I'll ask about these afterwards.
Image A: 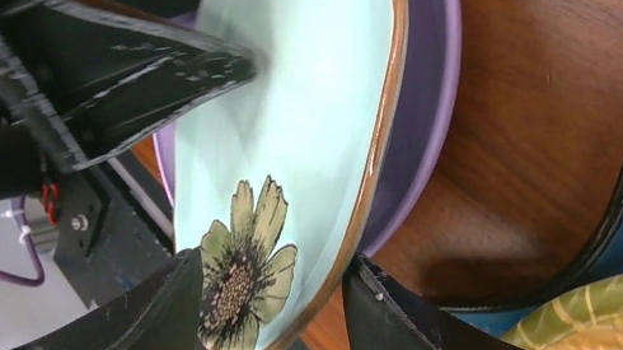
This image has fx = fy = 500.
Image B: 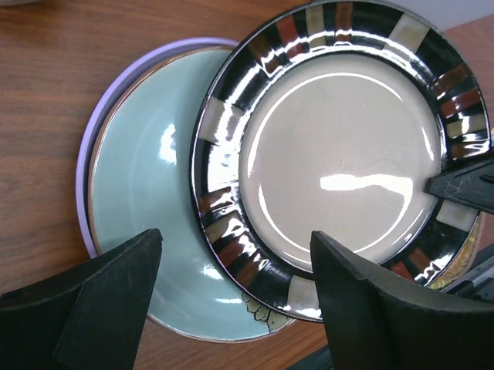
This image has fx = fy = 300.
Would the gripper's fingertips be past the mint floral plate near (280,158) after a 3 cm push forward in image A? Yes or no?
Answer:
No.
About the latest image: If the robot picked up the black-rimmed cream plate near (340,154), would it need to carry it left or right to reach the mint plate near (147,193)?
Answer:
Left.
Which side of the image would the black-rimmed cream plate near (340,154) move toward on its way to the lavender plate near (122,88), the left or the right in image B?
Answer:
Left.
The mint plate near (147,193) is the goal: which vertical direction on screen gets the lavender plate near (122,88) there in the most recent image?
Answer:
Down.
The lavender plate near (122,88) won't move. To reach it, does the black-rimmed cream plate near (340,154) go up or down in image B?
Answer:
Up.
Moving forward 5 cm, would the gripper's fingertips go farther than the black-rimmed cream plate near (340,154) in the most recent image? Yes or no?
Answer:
No.
